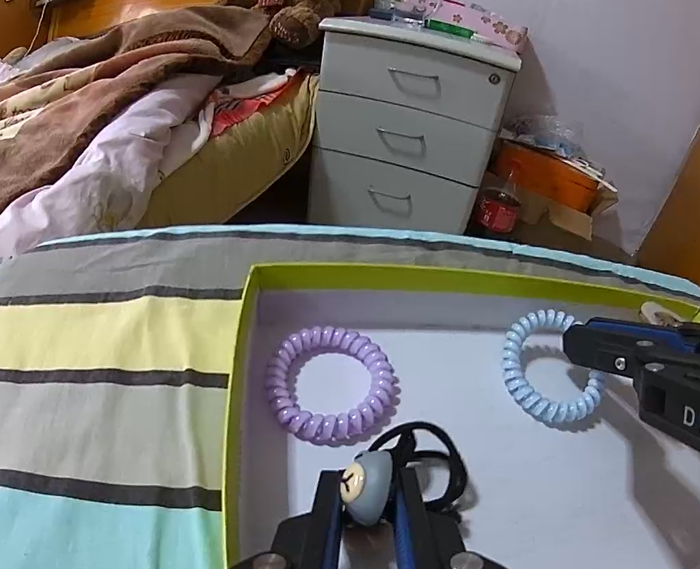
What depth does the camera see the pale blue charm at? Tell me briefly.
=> Roughly 10.2cm.
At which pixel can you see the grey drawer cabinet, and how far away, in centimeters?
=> <413, 123>, 84.3cm
